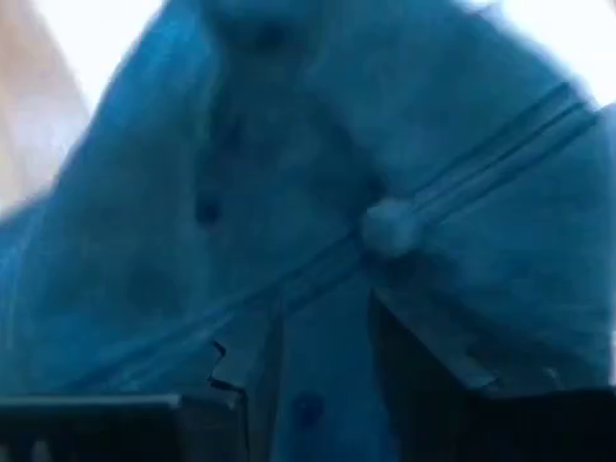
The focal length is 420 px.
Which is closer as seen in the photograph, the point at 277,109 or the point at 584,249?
the point at 584,249

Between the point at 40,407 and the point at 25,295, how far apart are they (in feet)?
0.343

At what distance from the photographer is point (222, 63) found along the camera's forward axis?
0.126 m

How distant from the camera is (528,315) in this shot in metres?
0.107

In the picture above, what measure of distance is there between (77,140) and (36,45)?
0.159 feet

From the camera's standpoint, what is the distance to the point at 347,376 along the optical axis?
115 millimetres

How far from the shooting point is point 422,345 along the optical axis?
74mm

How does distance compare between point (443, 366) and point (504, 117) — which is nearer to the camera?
point (443, 366)

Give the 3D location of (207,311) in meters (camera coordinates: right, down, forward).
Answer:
(-0.030, 0.024, 0.123)

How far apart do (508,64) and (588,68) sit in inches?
7.15

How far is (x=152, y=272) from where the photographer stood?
0.122 metres

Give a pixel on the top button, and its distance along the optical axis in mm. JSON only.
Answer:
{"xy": [390, 226], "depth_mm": 114}

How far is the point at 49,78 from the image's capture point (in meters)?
0.170

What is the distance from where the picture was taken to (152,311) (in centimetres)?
12.1

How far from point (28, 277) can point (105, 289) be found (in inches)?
0.91

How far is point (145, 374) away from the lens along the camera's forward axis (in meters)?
0.117

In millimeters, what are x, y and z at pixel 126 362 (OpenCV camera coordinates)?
(-53, 38, 118)

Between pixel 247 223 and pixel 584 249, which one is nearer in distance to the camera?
pixel 584 249
